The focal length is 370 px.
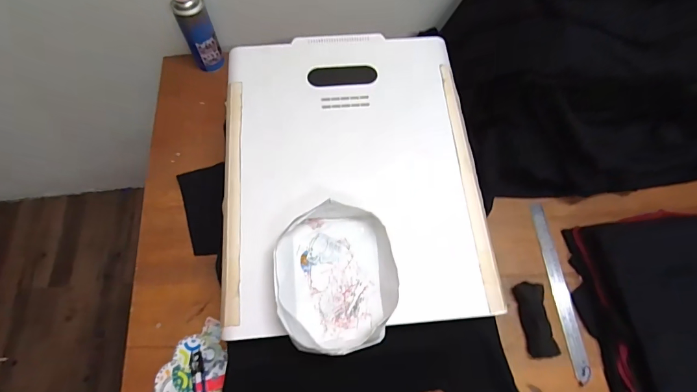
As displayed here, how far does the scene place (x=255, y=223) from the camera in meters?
0.56

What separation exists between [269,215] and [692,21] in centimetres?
75.2

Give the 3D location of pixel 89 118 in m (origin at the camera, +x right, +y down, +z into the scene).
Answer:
(-1.165, -0.349, 1.678)

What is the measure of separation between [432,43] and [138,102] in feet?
5.42

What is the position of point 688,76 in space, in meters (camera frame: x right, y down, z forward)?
(0.564, -0.198, 0.619)

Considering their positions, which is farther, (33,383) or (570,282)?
(33,383)

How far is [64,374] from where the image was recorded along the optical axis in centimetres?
127.8

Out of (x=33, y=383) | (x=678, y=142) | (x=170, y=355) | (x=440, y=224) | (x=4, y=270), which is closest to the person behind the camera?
(x=440, y=224)

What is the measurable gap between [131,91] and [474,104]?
170.2 cm

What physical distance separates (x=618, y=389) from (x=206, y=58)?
3.366ft

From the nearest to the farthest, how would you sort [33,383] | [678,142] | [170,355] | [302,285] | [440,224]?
1. [302,285]
2. [440,224]
3. [170,355]
4. [678,142]
5. [33,383]

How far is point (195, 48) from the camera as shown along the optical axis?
0.82 m

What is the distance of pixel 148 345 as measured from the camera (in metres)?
0.64

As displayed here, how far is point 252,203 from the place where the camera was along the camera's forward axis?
1.876ft

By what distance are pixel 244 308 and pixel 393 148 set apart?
336 millimetres

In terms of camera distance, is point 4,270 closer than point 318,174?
No

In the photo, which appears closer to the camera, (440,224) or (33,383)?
(440,224)

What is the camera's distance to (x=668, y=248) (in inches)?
23.79

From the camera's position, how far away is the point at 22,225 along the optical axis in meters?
1.58

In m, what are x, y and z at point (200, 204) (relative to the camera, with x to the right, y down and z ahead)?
(-0.290, 0.017, 0.733)

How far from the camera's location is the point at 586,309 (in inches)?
26.84

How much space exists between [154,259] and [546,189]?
76.2cm

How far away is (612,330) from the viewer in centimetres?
64.1
